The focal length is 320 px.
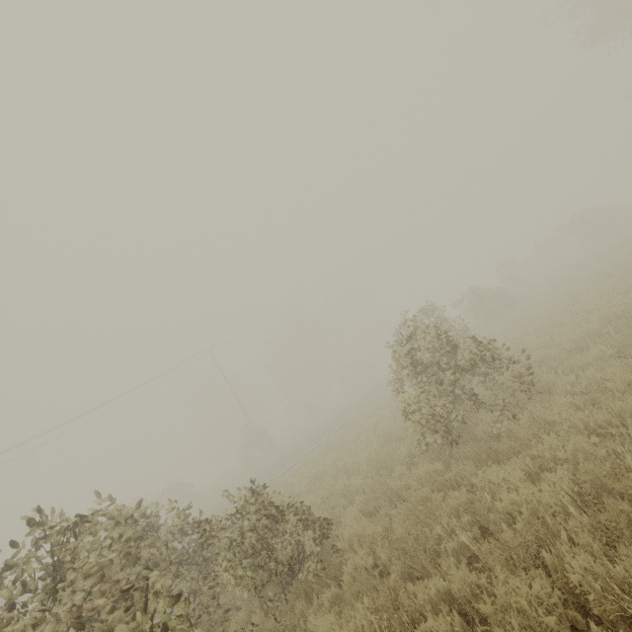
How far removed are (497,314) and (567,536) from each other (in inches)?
771

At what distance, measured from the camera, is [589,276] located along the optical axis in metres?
15.0

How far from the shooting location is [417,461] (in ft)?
25.8

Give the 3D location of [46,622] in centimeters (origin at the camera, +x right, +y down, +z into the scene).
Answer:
(-280, 319, 329)

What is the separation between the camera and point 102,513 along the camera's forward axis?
4.84 meters

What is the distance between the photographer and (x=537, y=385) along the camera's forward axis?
7059 mm

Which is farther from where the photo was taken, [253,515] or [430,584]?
[253,515]

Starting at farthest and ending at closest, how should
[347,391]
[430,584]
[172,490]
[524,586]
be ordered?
[347,391], [172,490], [430,584], [524,586]

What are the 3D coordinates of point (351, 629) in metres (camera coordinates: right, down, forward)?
(0.42, 3.76, 3.79)

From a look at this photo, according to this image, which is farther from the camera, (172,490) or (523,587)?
(172,490)

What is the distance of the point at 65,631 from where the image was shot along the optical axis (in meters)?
4.55

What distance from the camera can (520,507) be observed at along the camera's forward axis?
4191 millimetres

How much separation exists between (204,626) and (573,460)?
6.77 m

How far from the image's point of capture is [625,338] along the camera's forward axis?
6.96 meters

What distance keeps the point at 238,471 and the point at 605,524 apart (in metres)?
32.0

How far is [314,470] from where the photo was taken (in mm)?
12305

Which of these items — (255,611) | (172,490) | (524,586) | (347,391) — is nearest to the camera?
(524,586)

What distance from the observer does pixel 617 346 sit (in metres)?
7.39

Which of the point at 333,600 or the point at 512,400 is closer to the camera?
the point at 333,600
